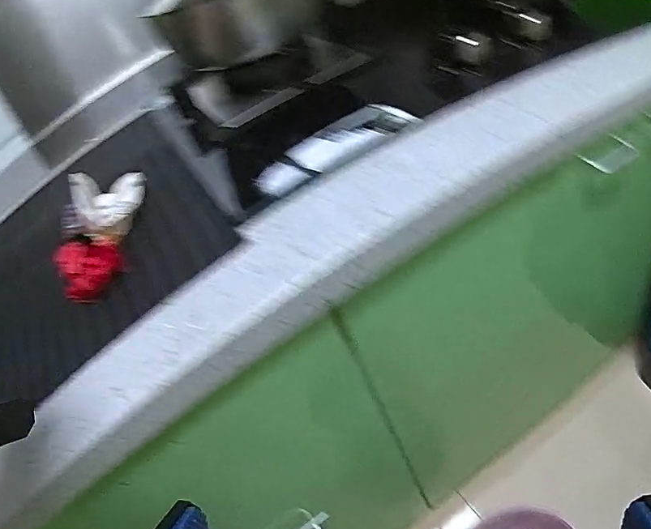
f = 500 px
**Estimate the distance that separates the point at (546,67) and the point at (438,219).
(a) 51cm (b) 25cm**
(b) 25cm

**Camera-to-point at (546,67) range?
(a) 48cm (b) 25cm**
(a) 48cm

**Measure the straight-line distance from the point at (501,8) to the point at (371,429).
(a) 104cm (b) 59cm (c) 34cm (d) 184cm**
(b) 59cm

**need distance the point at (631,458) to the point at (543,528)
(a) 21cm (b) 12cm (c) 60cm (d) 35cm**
(d) 35cm

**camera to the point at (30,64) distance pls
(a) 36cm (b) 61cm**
(b) 61cm

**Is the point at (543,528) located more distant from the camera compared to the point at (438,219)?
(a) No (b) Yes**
(b) Yes

